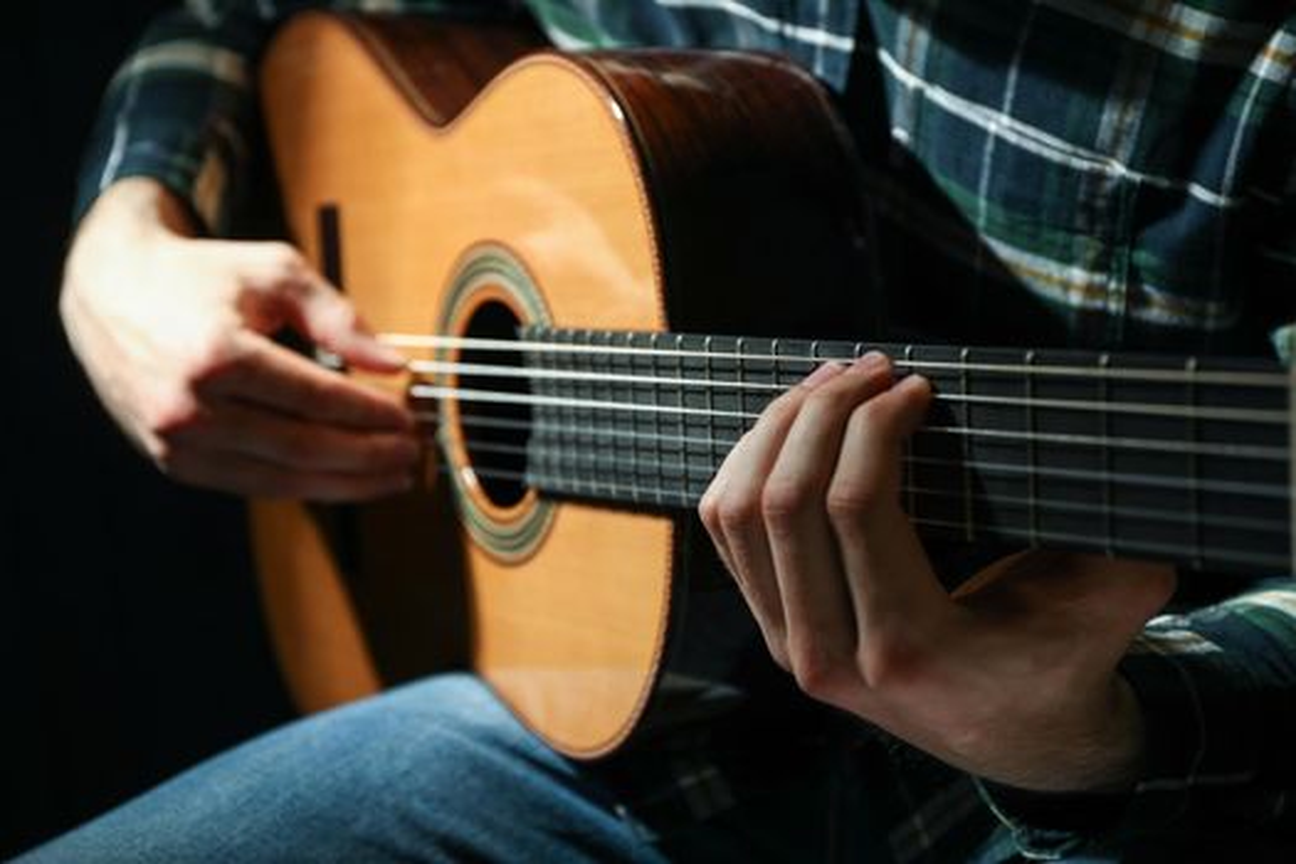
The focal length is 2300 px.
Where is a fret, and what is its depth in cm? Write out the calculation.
Pixel: (1193, 467)
Edges: (1191, 359), (1198, 569)
Apparent size = √((1198 - 1191)² + (569 - 359)²) = 210 px
True size ≈ 5.2 cm
Depth = focal length · true size / apparent size = 2300 · 5.2 / 210 = 57.0 cm
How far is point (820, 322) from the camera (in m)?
0.743
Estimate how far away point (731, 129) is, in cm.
75.2
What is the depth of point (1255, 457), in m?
0.556
